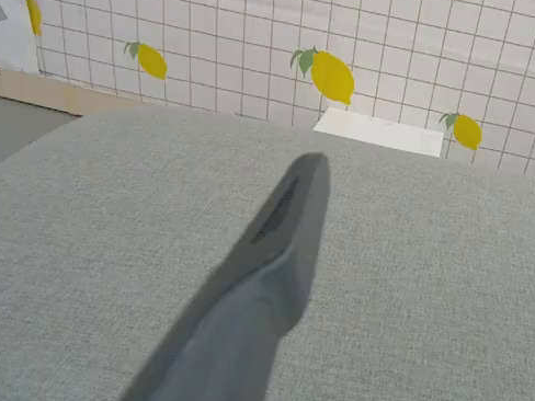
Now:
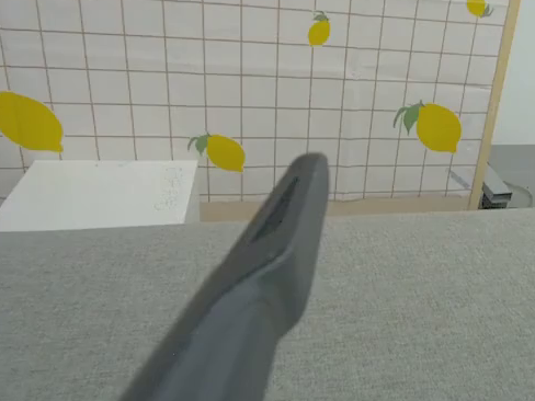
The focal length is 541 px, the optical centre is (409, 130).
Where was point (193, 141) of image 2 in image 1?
[444, 117]
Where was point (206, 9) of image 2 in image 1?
[483, 11]
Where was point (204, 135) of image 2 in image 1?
[454, 113]
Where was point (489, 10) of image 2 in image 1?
out of view
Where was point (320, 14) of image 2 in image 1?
out of view
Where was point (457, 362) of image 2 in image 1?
out of view
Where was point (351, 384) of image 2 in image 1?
out of view
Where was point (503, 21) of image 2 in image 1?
out of view
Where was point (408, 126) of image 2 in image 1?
out of view
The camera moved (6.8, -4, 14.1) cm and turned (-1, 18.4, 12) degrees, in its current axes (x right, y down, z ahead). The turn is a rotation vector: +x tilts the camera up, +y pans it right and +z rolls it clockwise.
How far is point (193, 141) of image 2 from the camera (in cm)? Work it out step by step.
Match in image 1: (444, 117)
Lens distortion: small
Without the rotation = (444, 117) rotated by (1, -18.4, -12) degrees = (264, 118)
Parallax in x = 264 - 193 = 71 px
Pixels from centre = 264 - 409 = -145 px
Depth = (focal length · move right - pixels from centre · move ahead) / parallax = (541 · 6.8 - (-145) · 14.1) / 71 = (3678.8 - (-2044.5)) / 71 = 5723.3 / 71 = 80.6 cm
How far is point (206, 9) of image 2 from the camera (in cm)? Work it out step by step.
Match in image 1: (483, 11)
Lens distortion: small
Without the rotation = (483, 11) rotated by (1, -18.4, -12) degrees = (281, 5)
Parallax in x = 281 - 206 = 75 px
Pixels from centre = 281 - 409 = -128 px
Depth = (focal length · move right - pixels from centre · move ahead) / parallax = (541 · 6.8 - (-128) · 14.1) / 75 = (3678.8 - (-1804.8)) / 75 = 5483.6 / 75 = 73.1 cm
